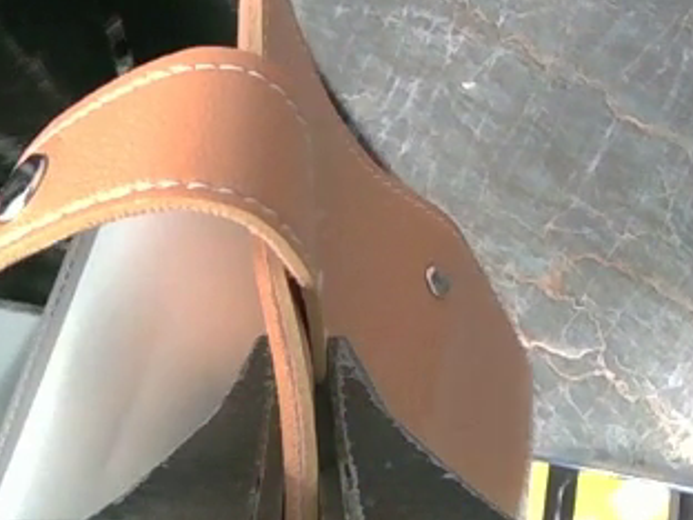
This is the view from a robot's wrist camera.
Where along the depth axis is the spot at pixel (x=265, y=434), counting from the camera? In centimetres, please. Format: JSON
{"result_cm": 10.2}

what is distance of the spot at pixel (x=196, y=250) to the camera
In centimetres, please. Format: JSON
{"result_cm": 16.3}

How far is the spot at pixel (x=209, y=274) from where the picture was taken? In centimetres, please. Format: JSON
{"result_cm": 16.2}

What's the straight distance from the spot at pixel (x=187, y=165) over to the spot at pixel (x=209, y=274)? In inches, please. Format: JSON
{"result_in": 2.0}

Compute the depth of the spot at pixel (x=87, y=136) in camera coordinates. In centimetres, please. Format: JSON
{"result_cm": 12.2}

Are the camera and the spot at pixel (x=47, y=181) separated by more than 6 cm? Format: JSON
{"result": true}

